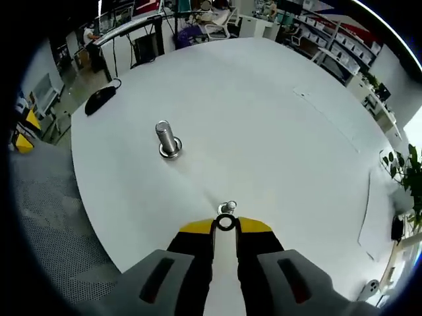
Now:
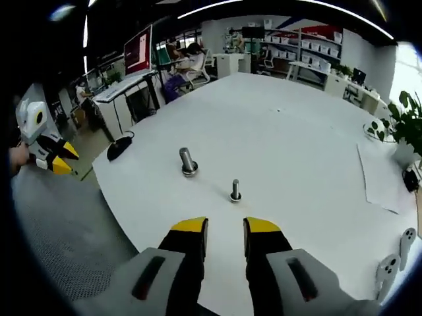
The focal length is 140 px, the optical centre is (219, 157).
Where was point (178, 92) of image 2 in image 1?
[192, 42]
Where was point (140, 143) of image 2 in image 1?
[123, 98]
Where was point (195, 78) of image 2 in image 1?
[214, 32]
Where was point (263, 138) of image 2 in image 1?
[277, 126]
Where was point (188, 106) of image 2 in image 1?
[195, 58]
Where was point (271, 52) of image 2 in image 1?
[301, 31]
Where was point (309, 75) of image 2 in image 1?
[333, 67]
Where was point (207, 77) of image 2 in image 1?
[227, 34]
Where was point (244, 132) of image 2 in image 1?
[256, 110]
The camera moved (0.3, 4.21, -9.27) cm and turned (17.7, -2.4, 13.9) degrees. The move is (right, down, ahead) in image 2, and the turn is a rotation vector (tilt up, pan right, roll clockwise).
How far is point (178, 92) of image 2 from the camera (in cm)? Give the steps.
Match in image 1: (192, 42)
Lens distortion: too large to triangulate
Depth by eye ≈ 210.6 cm
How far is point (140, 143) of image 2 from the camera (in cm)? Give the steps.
Match in image 1: (123, 98)
Lens distortion: too large to triangulate
Depth by eye ≈ 41.0 cm
